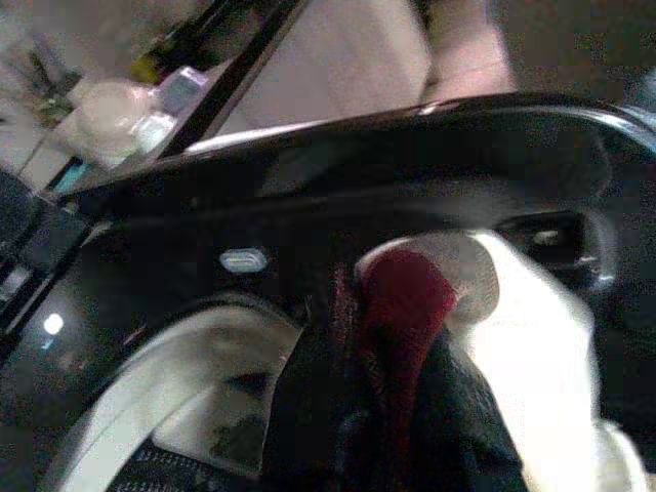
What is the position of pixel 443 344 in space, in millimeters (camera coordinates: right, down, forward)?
(18, 16, 67)

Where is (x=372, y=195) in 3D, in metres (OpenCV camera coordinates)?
(0.021, -0.026, 0.210)

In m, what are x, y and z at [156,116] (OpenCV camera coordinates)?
(-0.357, -0.269, 0.847)

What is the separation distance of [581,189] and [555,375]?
9.9 cm

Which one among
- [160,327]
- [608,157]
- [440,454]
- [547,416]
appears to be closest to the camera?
[440,454]

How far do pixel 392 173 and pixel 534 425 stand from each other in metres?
0.133

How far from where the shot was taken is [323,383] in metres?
0.063

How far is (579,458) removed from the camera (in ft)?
0.302

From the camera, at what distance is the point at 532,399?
9.4 centimetres

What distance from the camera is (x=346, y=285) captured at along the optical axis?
3.24 inches

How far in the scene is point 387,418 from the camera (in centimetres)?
6.3

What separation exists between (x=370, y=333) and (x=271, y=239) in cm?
20.9

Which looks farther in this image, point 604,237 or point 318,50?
point 318,50

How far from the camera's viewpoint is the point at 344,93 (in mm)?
996

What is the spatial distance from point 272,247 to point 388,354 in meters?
0.219

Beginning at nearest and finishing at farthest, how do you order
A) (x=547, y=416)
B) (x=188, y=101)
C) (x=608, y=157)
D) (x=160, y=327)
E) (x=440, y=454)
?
(x=440, y=454), (x=547, y=416), (x=608, y=157), (x=160, y=327), (x=188, y=101)

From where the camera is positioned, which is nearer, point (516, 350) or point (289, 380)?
point (289, 380)

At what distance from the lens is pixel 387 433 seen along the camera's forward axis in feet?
0.205

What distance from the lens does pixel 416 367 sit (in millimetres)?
64

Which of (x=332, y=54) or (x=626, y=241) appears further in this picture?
(x=332, y=54)

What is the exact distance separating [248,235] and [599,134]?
206 mm

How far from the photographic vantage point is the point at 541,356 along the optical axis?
0.098 metres
